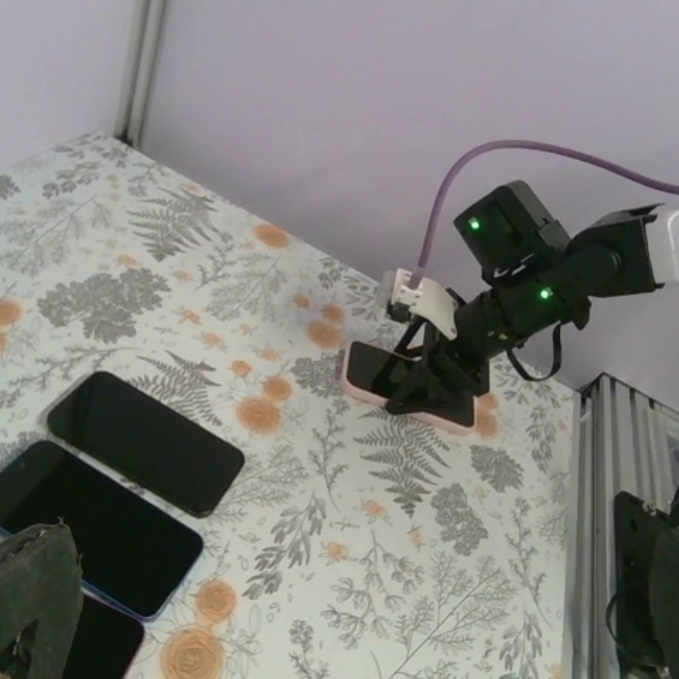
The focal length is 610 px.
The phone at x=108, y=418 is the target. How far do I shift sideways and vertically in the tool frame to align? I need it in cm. left 20.2 centimeters; down 19.0 centimeters
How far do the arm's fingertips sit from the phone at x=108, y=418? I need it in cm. 43.7 centimeters
